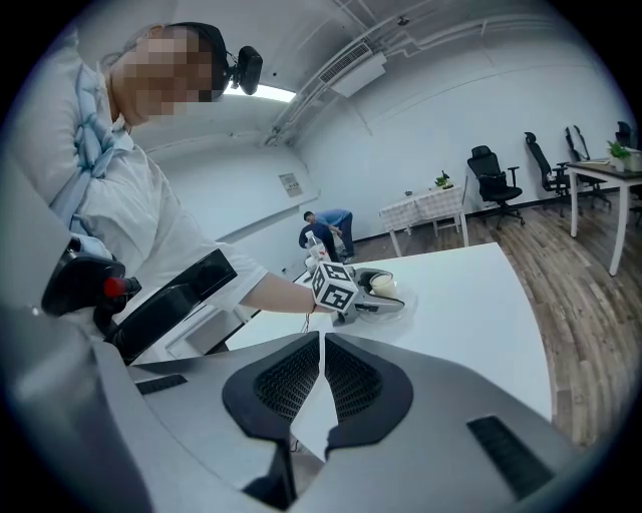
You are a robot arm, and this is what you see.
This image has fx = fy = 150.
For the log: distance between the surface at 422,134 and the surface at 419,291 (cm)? roughly 295.6 cm
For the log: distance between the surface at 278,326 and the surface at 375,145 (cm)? roughly 322.7 cm
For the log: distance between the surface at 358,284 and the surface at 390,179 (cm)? roughly 296.5 cm
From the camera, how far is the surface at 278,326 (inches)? roughly 19.8 in
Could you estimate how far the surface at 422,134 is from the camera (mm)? roughly 1819 mm
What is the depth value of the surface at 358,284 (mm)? roughly 347 mm
